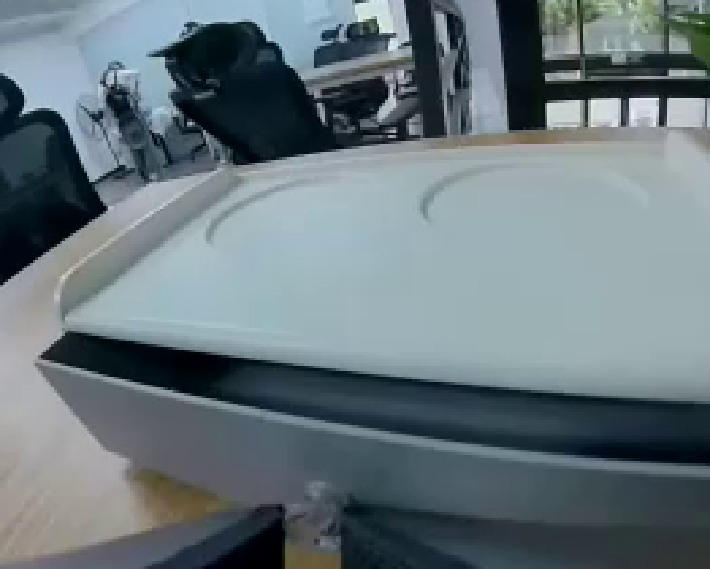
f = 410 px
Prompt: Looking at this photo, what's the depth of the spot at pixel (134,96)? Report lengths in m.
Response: 4.132

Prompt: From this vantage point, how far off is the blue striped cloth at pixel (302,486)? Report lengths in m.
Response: not in frame

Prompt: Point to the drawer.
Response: (440,464)

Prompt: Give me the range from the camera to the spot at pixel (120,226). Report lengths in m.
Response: 0.522

